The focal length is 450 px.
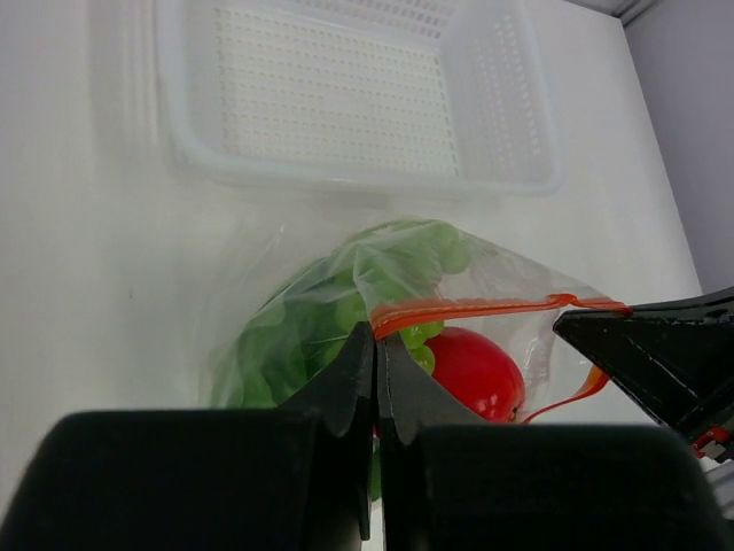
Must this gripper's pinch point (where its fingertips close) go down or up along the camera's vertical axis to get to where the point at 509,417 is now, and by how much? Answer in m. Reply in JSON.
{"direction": "down", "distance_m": 0.052}

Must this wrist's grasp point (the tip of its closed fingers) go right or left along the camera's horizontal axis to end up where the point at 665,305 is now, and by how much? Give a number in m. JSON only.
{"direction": "right", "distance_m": 0.158}

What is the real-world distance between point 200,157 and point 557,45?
0.59 meters

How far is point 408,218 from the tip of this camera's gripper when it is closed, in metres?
0.32

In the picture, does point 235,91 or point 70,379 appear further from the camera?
point 235,91

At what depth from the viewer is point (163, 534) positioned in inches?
1.14

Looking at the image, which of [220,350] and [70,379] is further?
[220,350]

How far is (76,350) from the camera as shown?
1.016 ft

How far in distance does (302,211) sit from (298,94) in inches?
4.71

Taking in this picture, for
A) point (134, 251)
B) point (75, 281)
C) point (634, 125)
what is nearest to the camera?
point (75, 281)

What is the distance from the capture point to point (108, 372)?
31.5cm

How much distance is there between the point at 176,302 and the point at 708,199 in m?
0.76

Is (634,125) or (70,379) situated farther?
(634,125)

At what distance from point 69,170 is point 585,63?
69.0 cm

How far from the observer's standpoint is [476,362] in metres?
0.22

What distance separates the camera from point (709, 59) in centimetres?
67.2

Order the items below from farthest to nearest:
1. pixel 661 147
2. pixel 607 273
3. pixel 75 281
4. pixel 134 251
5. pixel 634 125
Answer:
1. pixel 661 147
2. pixel 634 125
3. pixel 607 273
4. pixel 134 251
5. pixel 75 281

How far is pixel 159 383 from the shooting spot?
1.073 ft

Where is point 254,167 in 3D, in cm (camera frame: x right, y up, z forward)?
(-7.8, 7.1, 29.3)

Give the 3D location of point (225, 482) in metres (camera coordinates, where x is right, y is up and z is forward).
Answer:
(-0.010, -0.014, 0.031)

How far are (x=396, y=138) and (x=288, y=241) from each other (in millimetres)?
170

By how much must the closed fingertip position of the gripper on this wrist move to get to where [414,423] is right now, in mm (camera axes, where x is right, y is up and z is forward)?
(6, -5, -77)

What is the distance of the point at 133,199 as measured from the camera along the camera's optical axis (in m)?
0.35

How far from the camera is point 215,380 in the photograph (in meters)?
0.34

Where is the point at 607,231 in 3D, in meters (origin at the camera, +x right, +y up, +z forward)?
(0.314, 0.060, 0.597)

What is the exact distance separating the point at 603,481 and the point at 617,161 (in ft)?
2.39

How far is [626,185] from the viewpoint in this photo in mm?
643
